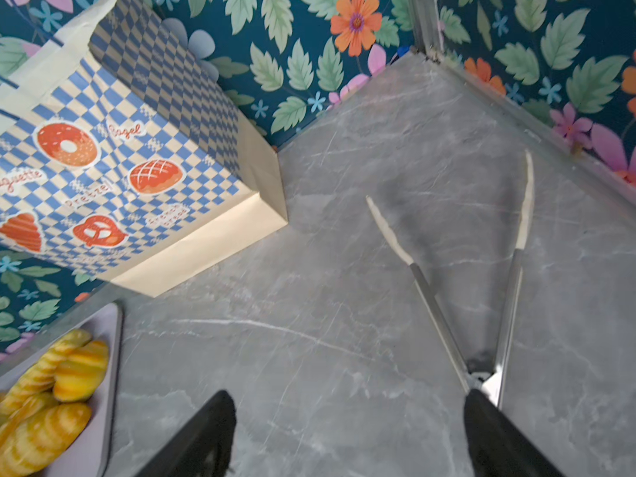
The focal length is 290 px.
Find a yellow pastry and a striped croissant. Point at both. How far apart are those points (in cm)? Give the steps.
Yellow pastry: at (80, 373), depth ≈ 44.7 cm
Striped croissant: at (34, 382), depth ≈ 46.6 cm
Gap in the image plane ≈ 9.3 cm
Depth gap = 46.6 - 44.7 = 1.9 cm
Total distance = √(gap in the image plane² + depth gap²) = √(9.3² + 1.9²) = 9.5 cm
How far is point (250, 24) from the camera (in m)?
0.43
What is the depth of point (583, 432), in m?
0.23
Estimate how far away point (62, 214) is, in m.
0.32
